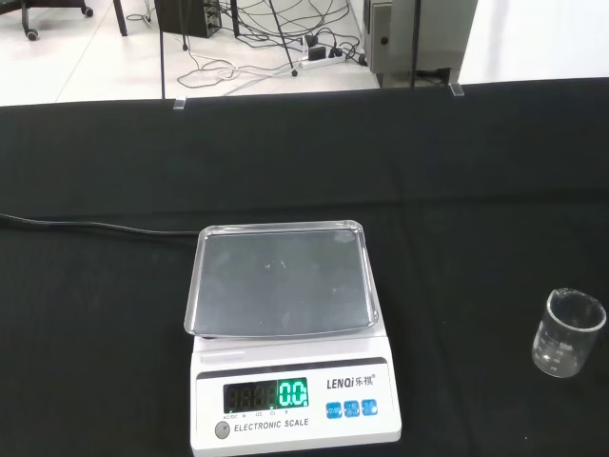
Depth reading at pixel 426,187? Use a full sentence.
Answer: Relative to the camera, pixel 426,187 sits at a depth of 0.83 metres.
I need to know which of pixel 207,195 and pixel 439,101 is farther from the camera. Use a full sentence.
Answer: From the camera's viewpoint, the farther of pixel 207,195 and pixel 439,101 is pixel 439,101.
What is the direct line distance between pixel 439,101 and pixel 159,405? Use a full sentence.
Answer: The Euclidean distance from pixel 439,101 to pixel 159,405 measures 0.71 metres.
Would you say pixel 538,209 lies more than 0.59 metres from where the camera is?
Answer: yes
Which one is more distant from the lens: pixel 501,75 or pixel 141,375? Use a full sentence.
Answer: Of pixel 501,75 and pixel 141,375, the more distant from the viewpoint is pixel 501,75.
